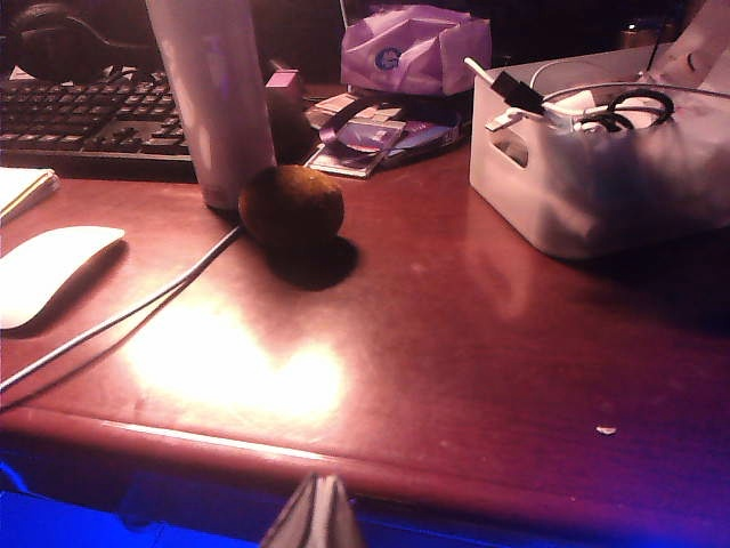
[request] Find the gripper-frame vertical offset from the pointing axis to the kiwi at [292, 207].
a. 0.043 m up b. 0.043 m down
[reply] b.
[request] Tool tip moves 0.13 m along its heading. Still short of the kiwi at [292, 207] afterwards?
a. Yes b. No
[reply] a.
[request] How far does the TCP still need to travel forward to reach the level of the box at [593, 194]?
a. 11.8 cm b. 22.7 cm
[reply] b.
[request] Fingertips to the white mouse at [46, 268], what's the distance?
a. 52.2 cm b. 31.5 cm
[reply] b.
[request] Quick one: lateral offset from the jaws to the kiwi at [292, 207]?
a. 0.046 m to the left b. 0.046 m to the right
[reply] a.
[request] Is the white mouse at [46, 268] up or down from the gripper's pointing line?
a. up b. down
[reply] b.
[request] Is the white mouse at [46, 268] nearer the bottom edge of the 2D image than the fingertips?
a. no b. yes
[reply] a.
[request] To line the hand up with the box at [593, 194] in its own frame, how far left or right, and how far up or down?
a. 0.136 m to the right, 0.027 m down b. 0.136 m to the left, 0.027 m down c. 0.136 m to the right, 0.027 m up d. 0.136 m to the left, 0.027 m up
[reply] a.
